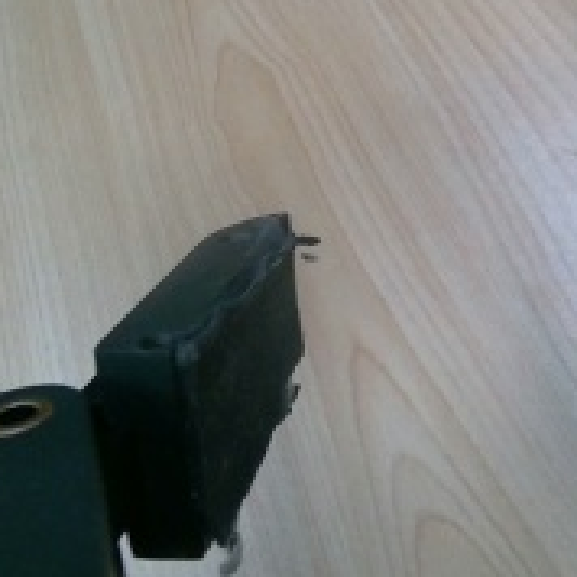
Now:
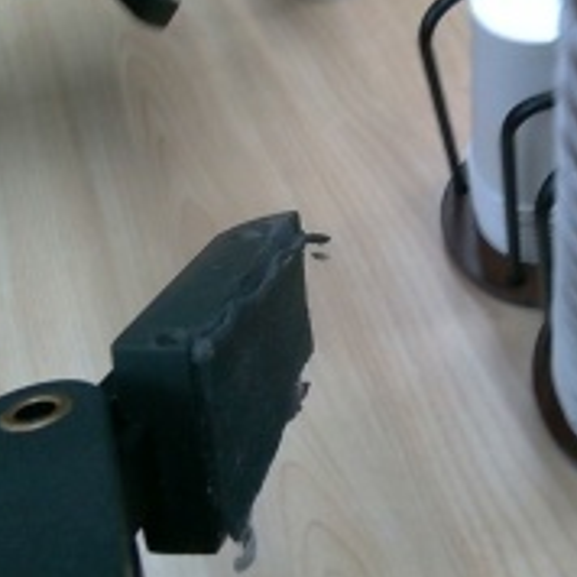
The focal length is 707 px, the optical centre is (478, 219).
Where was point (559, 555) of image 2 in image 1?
out of view
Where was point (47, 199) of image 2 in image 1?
[5, 43]
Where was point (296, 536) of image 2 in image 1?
out of view
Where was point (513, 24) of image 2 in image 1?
out of view
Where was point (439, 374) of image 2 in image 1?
out of view
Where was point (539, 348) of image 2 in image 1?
out of view
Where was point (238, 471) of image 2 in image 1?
on the gripper
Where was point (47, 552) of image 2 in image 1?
on the gripper
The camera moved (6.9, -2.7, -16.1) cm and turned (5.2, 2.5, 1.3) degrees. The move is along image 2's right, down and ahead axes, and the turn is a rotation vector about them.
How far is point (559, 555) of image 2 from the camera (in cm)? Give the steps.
Same point in image 1: out of view, so can't triangulate
Depth: about 28.5 cm
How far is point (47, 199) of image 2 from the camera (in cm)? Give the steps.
Same point in image 1: (5, 43)
Lens distortion: small
With the camera's turn undone = (5, 43) rotated by (-5.2, -2.5, -1.3) degrees = (-35, 117)
Shift in x = -35 - 47 = -82 px
Pixels from centre = -35 - 478 = -513 px
Depth = (focal length * move right - pixels from centre * move ahead) / shift = (707 * 6.9 - (-513) * (-16.1)) / (-82) = (4878.3 - 8259.3) / (-82) = -3381 / (-82) = 41.2 cm
